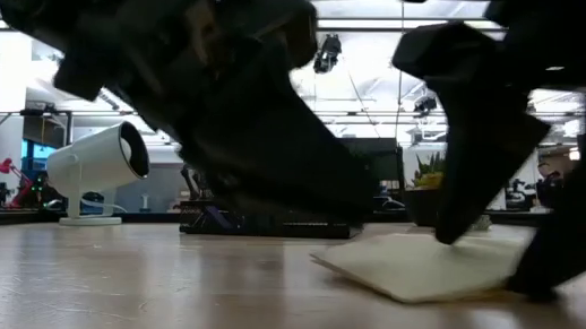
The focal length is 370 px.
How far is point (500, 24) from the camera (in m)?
0.154
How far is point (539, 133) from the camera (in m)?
0.172
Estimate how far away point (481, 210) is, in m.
0.172
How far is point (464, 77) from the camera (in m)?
0.167
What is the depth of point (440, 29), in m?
0.179
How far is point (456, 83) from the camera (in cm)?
15.9
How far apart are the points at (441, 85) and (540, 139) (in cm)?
5.4
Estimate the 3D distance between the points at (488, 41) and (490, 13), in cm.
4.1
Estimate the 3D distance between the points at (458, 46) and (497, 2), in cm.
2.6
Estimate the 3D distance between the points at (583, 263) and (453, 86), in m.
0.081
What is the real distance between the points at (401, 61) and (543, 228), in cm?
11.1
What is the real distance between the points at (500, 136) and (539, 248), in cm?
6.2
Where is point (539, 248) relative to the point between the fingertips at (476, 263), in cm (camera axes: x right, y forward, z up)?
0.3, -2.9, 1.3
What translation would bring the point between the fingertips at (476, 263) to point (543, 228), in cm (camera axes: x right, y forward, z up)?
0.4, -3.0, 2.0
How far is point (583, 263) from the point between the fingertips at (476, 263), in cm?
3.6
